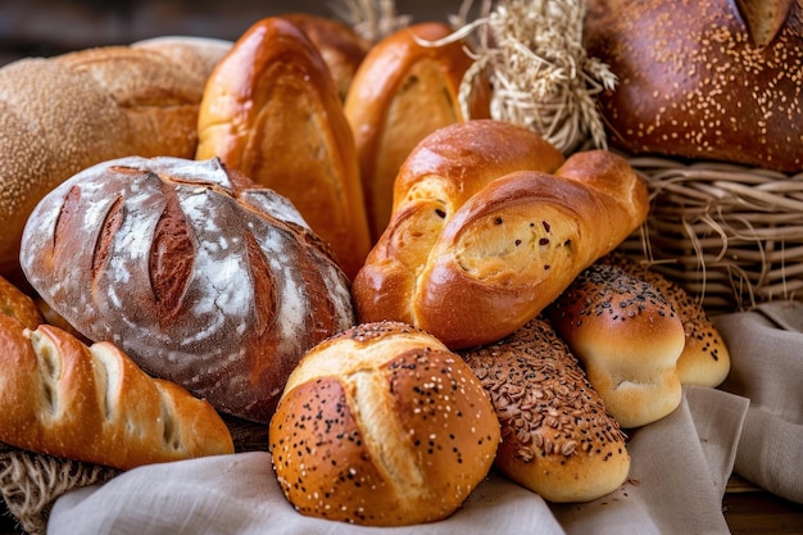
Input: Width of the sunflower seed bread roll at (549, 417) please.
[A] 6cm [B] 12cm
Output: A
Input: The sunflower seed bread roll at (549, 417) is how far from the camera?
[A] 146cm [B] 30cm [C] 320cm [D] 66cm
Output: D
